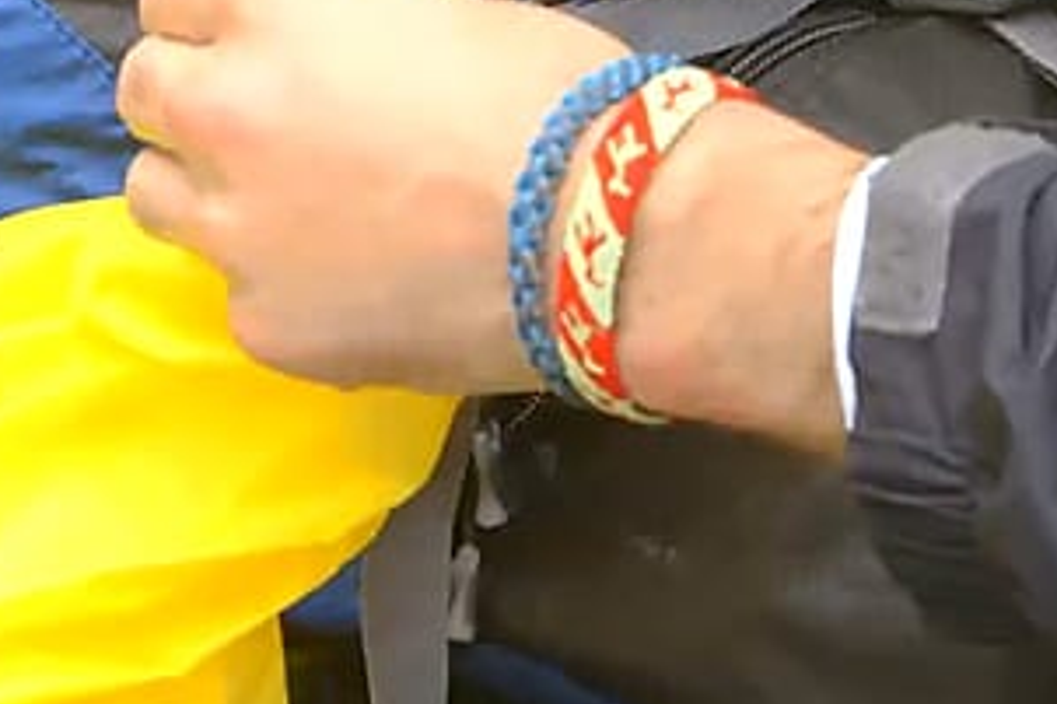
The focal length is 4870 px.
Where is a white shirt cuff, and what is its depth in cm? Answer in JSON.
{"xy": [848, 278], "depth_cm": 91.0}
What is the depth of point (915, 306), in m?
0.905
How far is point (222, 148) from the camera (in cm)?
96.3
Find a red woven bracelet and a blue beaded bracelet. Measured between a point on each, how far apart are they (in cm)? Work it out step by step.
Red woven bracelet: pixel (617, 222), depth ≈ 92.7 cm
Blue beaded bracelet: pixel (547, 194), depth ≈ 92.9 cm
Difference in the image plane ≈ 1.4 cm
Depth difference = 92.9 - 92.7 = 0.2 cm
Straight-line distance = √(difference in the image plane² + depth difference²) = √(1.4² + 0.2²) = 1.4 cm
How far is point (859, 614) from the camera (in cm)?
105.4
